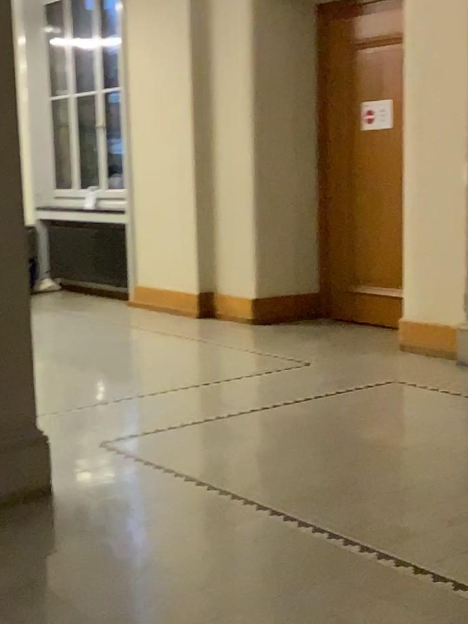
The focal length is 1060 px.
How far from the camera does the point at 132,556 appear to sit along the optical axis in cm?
376

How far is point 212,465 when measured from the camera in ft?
15.7

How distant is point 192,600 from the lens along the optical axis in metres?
3.37

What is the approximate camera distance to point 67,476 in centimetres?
472

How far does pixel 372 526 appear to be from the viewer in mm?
4006

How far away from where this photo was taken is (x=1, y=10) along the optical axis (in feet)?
13.5

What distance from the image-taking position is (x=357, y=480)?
179 inches

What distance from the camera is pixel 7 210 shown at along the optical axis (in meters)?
4.26
